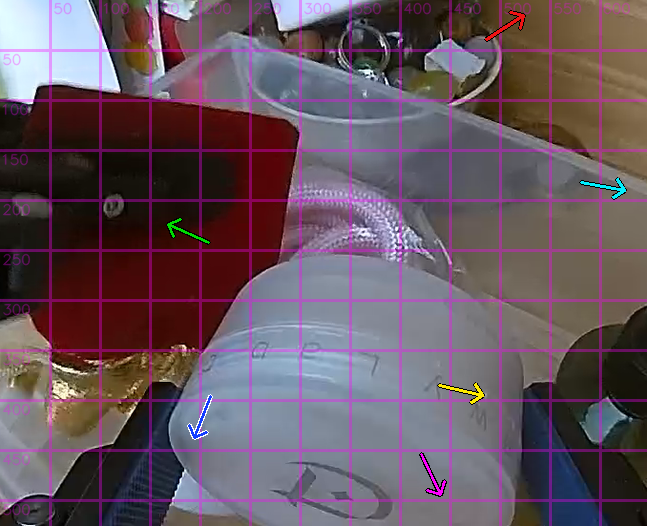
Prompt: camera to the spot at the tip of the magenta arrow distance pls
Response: 9.2 centimeters

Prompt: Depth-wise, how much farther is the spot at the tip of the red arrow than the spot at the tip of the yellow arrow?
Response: 15.5 centimeters

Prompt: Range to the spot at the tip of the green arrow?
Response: 13.9 centimeters

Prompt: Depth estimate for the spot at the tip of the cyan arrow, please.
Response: 14.7 centimeters

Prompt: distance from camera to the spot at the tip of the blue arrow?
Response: 9.8 centimeters

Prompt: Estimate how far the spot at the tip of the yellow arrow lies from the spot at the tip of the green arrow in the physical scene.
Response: 8.5 centimeters

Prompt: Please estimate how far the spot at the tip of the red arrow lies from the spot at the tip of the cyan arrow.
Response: 13.7 centimeters

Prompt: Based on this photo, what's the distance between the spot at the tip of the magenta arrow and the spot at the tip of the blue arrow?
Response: 4.3 centimeters

